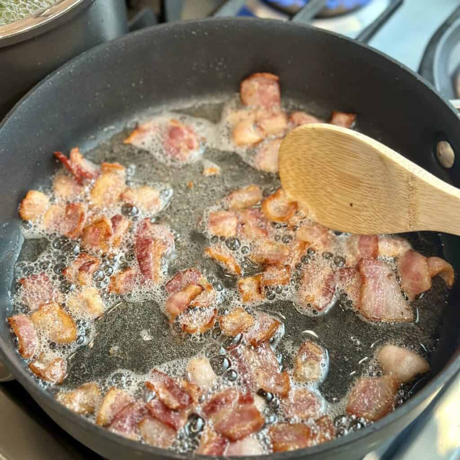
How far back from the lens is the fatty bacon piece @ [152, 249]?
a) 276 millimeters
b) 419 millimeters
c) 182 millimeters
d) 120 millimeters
b
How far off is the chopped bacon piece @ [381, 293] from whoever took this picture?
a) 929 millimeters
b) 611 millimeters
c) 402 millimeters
c
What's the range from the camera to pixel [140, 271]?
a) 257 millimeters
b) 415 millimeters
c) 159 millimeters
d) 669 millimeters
b
